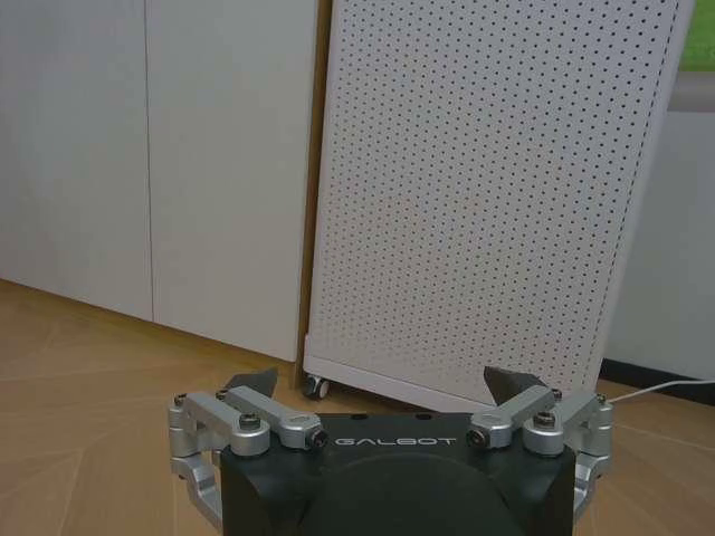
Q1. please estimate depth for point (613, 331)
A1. 44.1 inches

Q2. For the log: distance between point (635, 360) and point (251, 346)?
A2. 37.7 inches

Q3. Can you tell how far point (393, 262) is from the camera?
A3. 31.3 inches

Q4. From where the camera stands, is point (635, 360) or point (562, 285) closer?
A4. Point (562, 285)

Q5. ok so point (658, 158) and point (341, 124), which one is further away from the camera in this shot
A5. Point (658, 158)

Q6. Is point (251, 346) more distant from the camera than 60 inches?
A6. No

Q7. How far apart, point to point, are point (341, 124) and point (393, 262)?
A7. 10.4 inches

